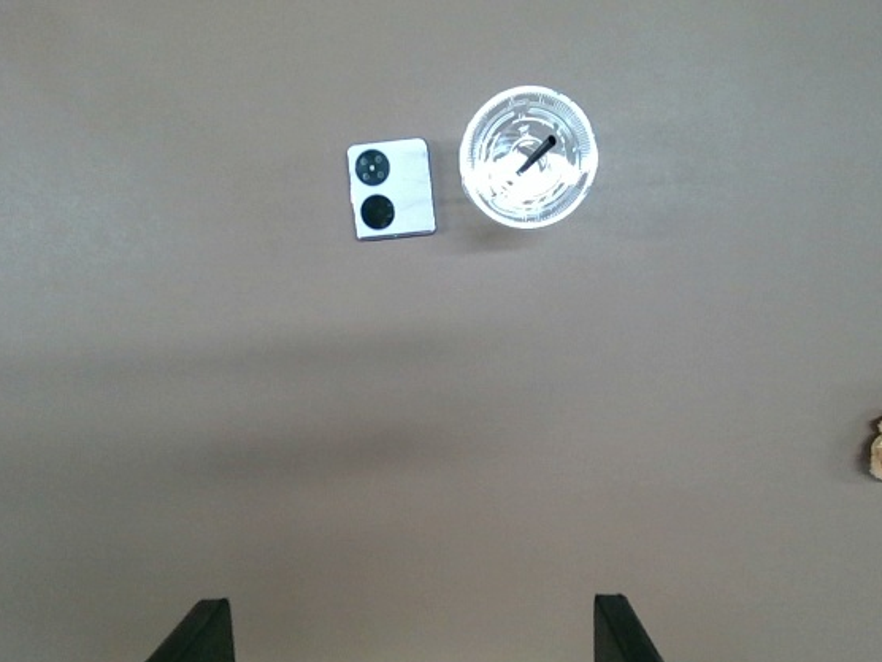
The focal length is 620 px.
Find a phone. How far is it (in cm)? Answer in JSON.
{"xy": [389, 170], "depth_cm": 56.4}
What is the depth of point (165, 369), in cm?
62.1
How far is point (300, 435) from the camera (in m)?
0.631
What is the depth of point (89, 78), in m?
0.563
